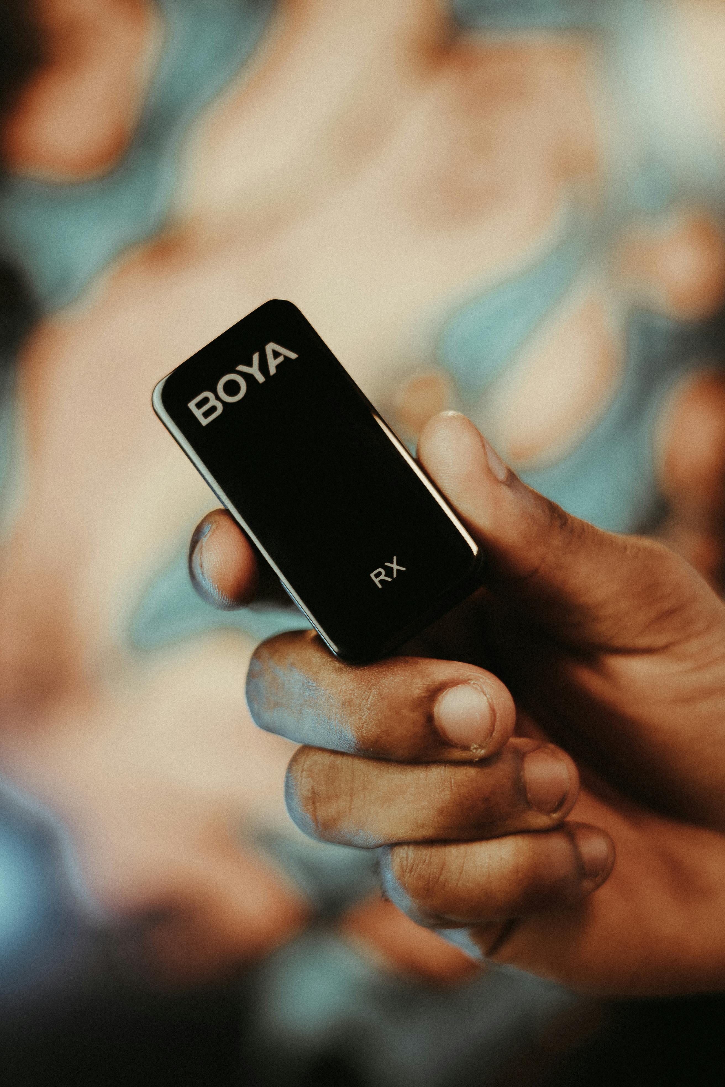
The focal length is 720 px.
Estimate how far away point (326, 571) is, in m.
0.113
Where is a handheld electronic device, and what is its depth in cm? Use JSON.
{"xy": [320, 483], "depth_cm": 11.4}
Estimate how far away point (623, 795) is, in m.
0.166
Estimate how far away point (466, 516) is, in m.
0.118
